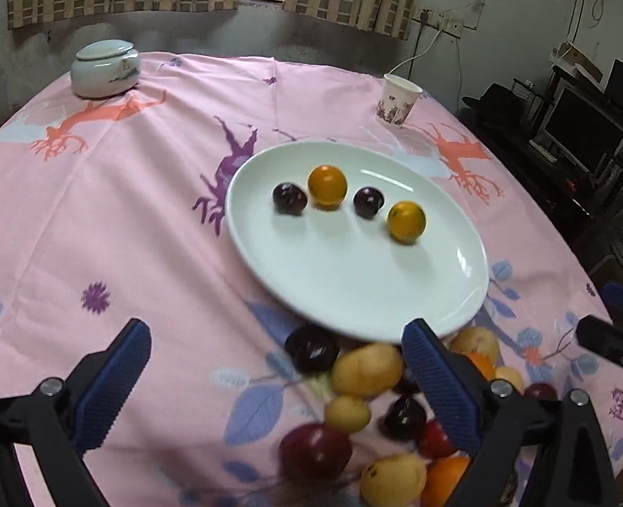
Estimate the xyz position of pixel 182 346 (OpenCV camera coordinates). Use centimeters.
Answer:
(-8.6, 6.5, 19.9)

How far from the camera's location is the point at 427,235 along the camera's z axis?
13.09 inches

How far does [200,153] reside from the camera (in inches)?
13.76

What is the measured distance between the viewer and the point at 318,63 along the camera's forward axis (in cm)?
108.1

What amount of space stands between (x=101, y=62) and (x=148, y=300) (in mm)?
445

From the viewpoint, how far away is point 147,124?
1.179ft

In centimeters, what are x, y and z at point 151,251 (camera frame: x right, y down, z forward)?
(-13.3, 0.0, 24.3)

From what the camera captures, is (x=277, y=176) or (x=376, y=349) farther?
(x=277, y=176)

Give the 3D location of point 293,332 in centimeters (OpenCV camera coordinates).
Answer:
(-1.1, 5.3, 21.1)

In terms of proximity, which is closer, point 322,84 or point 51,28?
point 322,84

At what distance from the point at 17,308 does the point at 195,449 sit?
0.18 m

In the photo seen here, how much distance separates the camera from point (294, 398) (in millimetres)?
195

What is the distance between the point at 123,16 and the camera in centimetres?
76.2

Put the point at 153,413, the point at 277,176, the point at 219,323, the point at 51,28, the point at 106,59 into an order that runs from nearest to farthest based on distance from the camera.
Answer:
1. the point at 153,413
2. the point at 219,323
3. the point at 277,176
4. the point at 106,59
5. the point at 51,28

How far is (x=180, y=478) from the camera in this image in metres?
0.14

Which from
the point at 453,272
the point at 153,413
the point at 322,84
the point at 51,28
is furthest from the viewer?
the point at 51,28

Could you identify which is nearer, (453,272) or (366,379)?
(366,379)

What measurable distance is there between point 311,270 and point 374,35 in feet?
3.83

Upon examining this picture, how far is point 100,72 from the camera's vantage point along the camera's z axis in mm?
378

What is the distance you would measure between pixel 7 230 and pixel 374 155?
16.57 inches

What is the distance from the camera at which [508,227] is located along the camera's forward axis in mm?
386

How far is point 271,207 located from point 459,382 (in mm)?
248

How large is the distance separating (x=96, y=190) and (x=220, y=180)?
13.5cm
